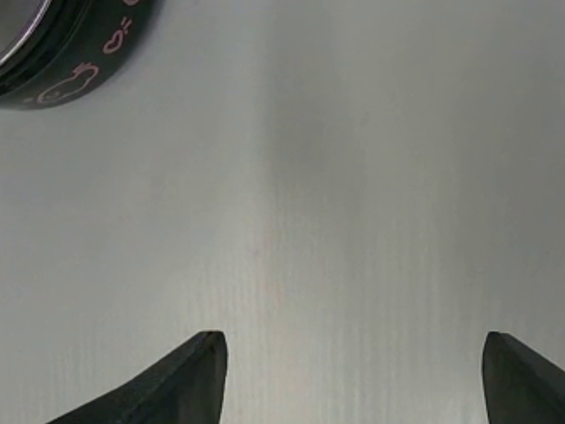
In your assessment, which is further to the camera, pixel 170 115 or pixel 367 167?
pixel 170 115

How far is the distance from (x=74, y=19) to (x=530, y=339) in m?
0.19

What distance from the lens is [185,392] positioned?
0.12 meters

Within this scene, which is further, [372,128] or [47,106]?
[47,106]

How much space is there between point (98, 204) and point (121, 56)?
0.199 feet

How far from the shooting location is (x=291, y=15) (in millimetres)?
253

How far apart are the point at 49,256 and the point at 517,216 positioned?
0.19m

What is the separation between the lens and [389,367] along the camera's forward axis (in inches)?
9.93

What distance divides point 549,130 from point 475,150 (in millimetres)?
27

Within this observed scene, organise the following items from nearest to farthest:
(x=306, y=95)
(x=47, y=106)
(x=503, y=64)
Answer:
1. (x=503, y=64)
2. (x=306, y=95)
3. (x=47, y=106)

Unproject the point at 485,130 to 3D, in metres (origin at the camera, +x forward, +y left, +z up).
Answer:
(0.236, -0.074, 0.030)

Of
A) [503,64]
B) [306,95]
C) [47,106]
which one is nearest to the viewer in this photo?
[503,64]

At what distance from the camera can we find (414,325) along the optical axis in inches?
9.77

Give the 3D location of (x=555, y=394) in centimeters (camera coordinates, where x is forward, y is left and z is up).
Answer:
(9.7, -4.3, -2.9)

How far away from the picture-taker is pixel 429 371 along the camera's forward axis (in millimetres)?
248

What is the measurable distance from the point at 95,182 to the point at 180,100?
0.05 m

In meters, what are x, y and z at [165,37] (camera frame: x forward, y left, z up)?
(0.268, 0.045, 0.067)

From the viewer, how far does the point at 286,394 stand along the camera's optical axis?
26.5 centimetres

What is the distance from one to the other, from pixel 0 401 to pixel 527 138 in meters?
0.25

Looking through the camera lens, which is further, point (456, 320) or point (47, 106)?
point (47, 106)

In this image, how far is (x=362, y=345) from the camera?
25.4cm

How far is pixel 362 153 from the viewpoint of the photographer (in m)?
0.25

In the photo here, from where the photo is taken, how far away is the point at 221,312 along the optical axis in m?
0.27
